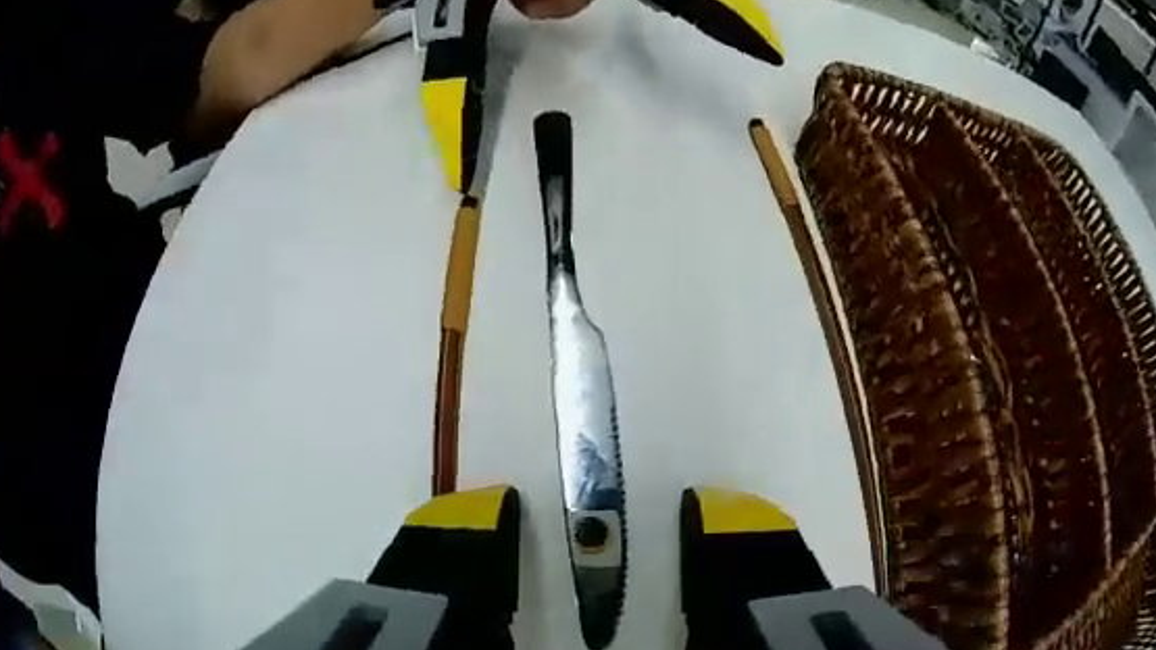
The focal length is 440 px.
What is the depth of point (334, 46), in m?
0.242
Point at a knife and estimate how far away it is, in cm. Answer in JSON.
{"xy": [582, 371], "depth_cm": 14.6}
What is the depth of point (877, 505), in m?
0.114
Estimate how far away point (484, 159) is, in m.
0.201
